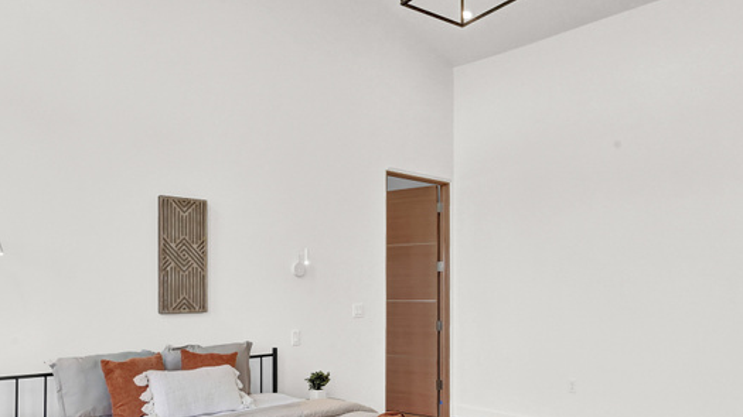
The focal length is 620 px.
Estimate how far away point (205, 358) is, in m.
3.551
